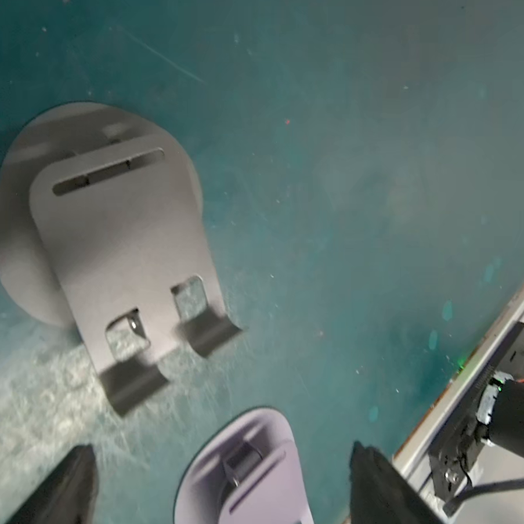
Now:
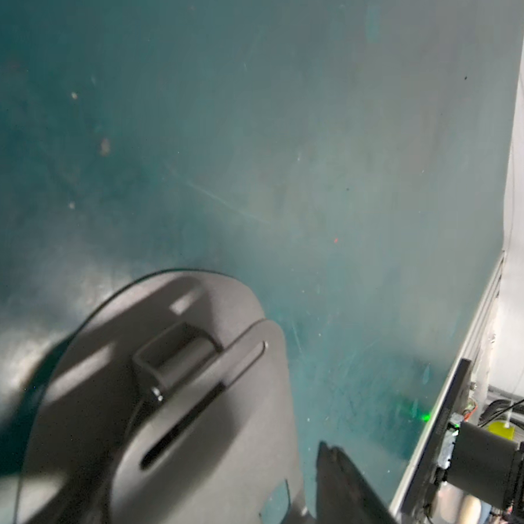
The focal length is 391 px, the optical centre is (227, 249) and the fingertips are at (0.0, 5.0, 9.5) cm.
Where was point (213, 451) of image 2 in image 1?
[125, 223]
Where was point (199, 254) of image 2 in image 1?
[136, 95]
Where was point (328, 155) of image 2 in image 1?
[273, 47]
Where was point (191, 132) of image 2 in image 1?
[131, 1]
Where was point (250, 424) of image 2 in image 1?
[163, 223]
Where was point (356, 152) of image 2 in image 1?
[307, 51]
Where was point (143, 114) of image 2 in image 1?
out of view
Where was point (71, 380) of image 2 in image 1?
[24, 154]
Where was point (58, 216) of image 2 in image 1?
[35, 35]
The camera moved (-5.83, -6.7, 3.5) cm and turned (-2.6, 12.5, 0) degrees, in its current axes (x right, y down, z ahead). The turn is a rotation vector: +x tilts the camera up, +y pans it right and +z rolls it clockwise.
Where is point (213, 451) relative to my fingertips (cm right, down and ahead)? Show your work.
Same point in image 1: (125, 223)
Lens distortion: small
With the camera's turn undone = (125, 223) rotated by (2.6, -12.5, 0) degrees = (26, 202)
Disparity in y = 202 - 451 = -249 px
Pixels from centre = 202 - 249 = -47 px
Depth = (focal length · move down - pixels from centre · move ahead) / disparity = (391 · (-6.7) - (-47) · 3.5) / (-249) = (-2619.7 - (-164.5)) / (-249) = -2455.2 / (-249) = 9.9 cm
Right of the camera ≈ -0.3 cm
Down from the camera ≈ 4.8 cm
From the fingertips = (right, down, depth) - fingertips = (-0.3, 4.8, 9.9) - (0.0, 5.0, 9.5) = (-0.3, -0.2, 0.4) cm
Between the fingers? yes
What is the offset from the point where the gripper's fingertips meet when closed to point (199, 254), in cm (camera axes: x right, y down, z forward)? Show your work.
Same point in image 1: (136, 95)
Lens distortion: small
With the camera's turn undone = (136, 95) rotated by (2.6, -12.5, 0) degrees = (37, 61)
Disparity in y = 61 - 254 = -193 px
Pixels from centre = 61 - 249 = -188 px
Depth = (focal length · move down - pixels from centre · move ahead) / disparity = (391 · (-6.7) - (-188) · 3.5) / (-193) = (-2619.7 - (-658)) / (-193) = -1961.7 / (-193) = 10.2 cm
Right of the camera = (x - centre x) · depth / focal length = (199 - 227) · 10.2 / 391 = -0.7 cm
Down from the camera = (y - centre y) · depth / focal length = (254 - 249) · 10.2 / 391 = 0.1 cm
From the fingertips = (right, down, depth) - fingertips = (-0.7, 0.1, 10.2) - (0.0, 5.0, 9.5) = (-0.7, -4.9, 0.7) cm
Between the fingers? no
